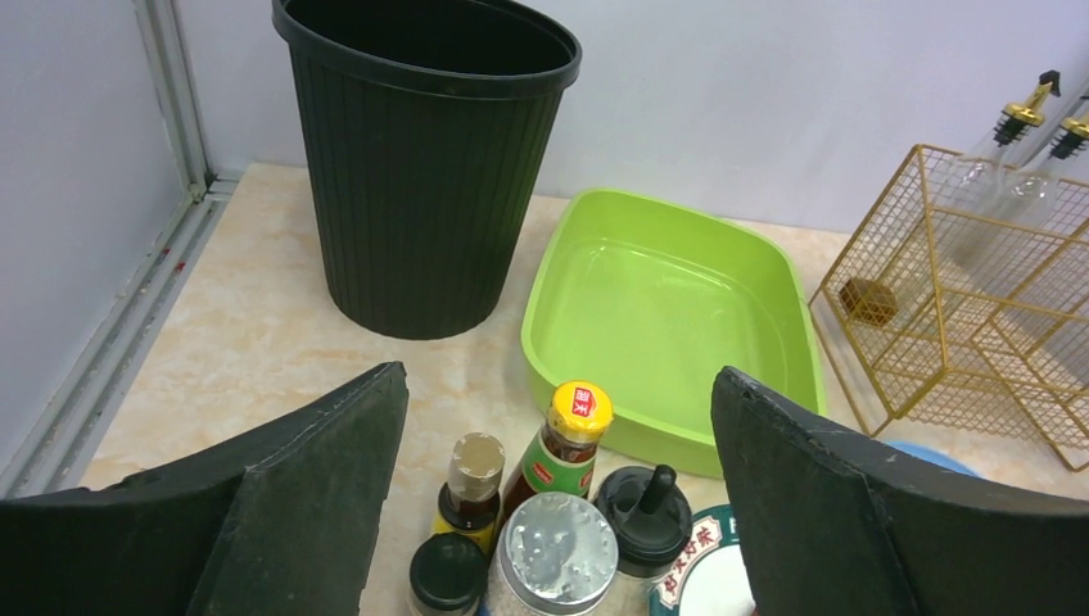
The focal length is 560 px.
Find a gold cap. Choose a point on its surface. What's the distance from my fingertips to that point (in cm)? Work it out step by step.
Where the fingertips would meet: at (553, 380), depth ≈ 14.9 cm
Gold cap: at (579, 411), depth ≈ 28.0 cm
Ahead = object depth - fingertip depth = 28.0 - 14.9 = 13.1 cm
Right of the fingertips ≈ 1.3 cm
Down from the fingertips ≈ 3.3 cm
Straight-line distance = √(ahead² + right² + down²) = √(13.1² + 1.3² + 3.3²) = 13.6 cm
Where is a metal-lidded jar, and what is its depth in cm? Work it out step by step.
Position in the image: (554, 565)
Edges: (495, 554), (617, 554)
Size in pixels = 617 - 495 = 122 px
Real size ≈ 5.9 cm
Distance = focal length · real size / size in pixels = 560 · 5.9 / 122 = 27.1 cm
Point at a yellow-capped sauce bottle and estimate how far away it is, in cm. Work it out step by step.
Position in the image: (554, 469)
Edges: (530, 442), (591, 475)
Size in pixels = √((591 - 530)² + (475 - 442)²) = 69 px
Real size ≈ 3.8 cm
Distance = focal length · real size / size in pixels = 560 · 3.8 / 69 = 30.8 cm
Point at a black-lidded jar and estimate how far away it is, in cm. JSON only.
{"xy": [641, 501], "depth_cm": 33.2}
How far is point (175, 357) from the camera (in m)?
0.47
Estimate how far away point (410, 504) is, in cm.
42.1
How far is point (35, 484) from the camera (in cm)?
40.0
